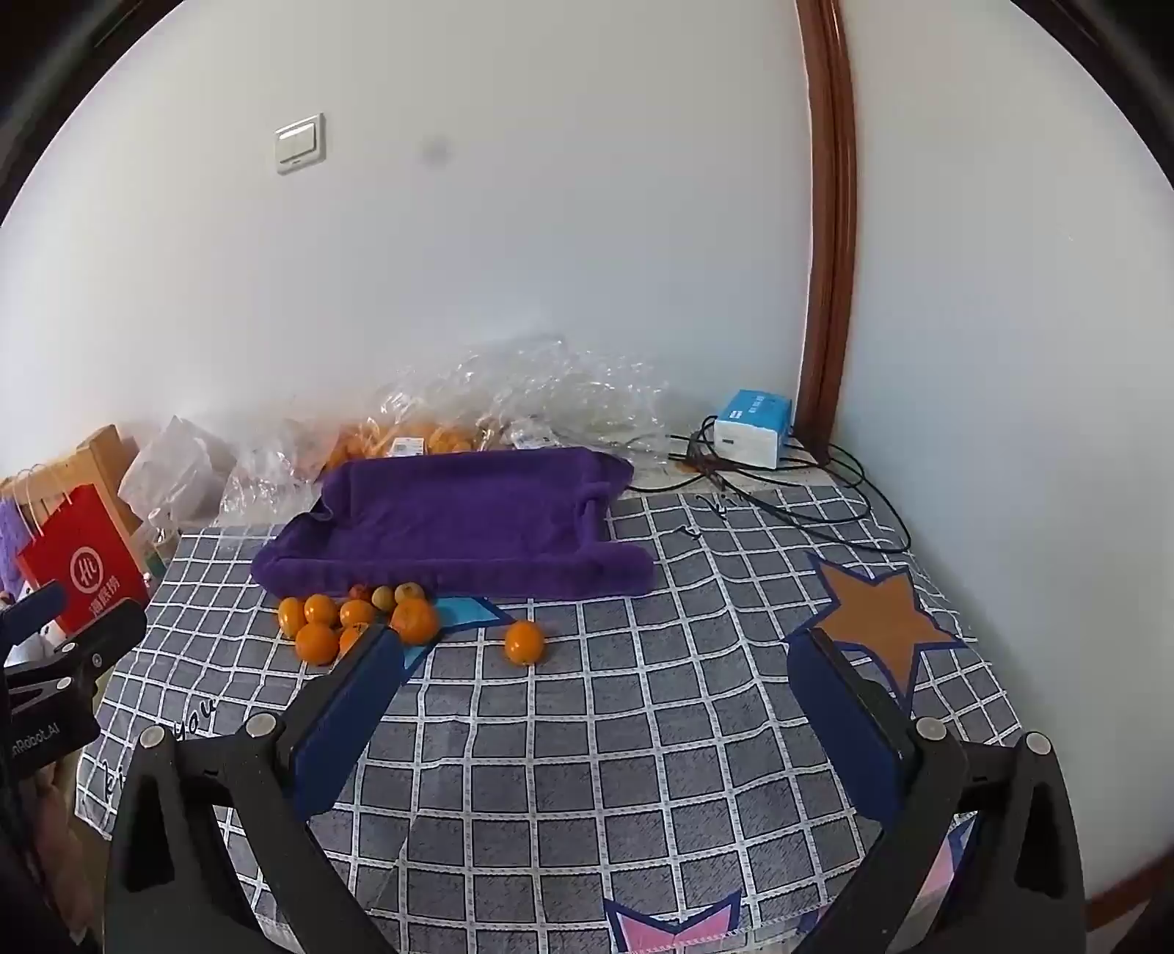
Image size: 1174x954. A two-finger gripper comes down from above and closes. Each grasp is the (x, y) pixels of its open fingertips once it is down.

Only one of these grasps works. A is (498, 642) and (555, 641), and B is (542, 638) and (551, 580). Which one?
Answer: A

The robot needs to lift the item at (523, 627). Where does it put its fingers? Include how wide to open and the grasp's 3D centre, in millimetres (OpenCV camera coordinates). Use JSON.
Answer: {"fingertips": [[495, 654], [558, 641]], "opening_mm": 52, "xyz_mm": [-56, 117, 342]}

